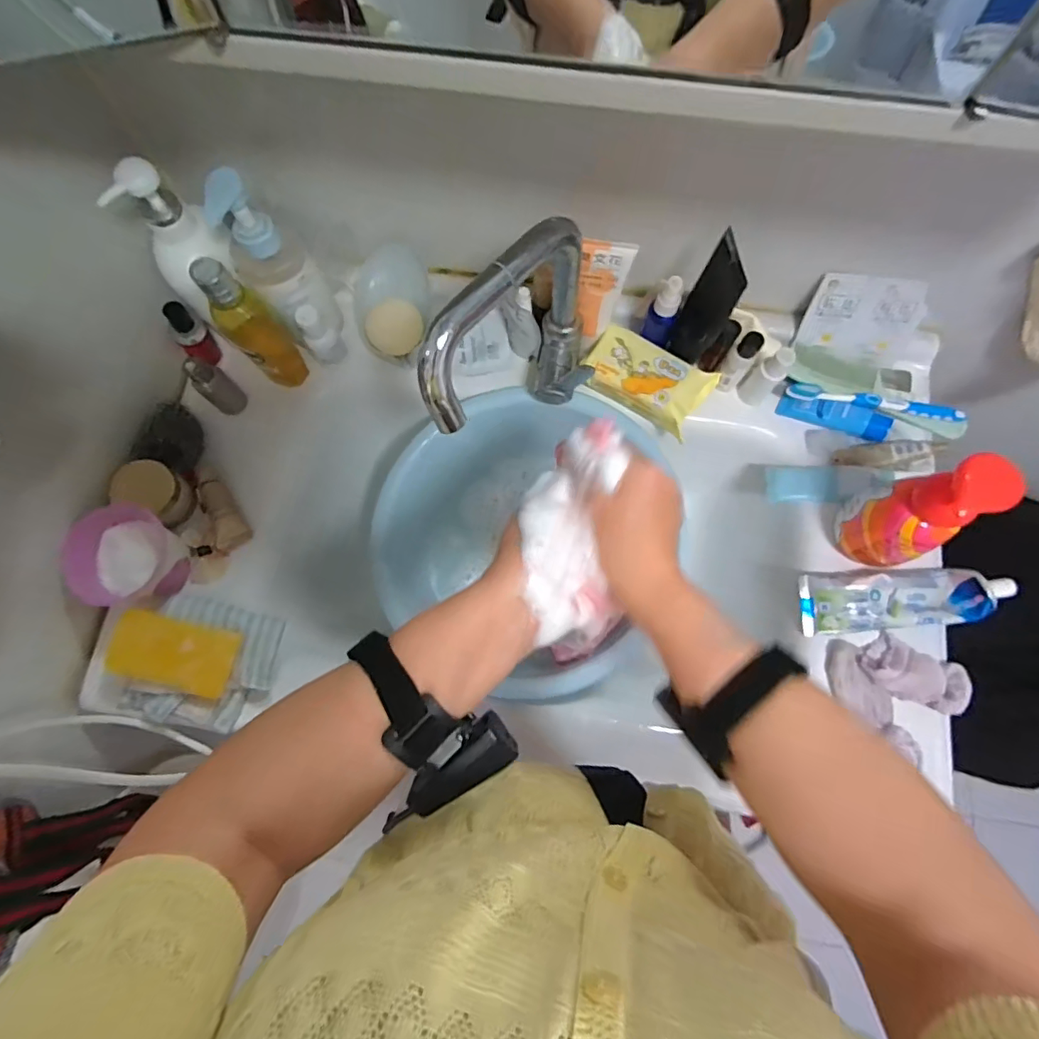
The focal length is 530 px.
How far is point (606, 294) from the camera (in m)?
0.488
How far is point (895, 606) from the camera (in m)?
0.484
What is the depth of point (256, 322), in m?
0.487
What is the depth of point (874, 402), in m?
0.539
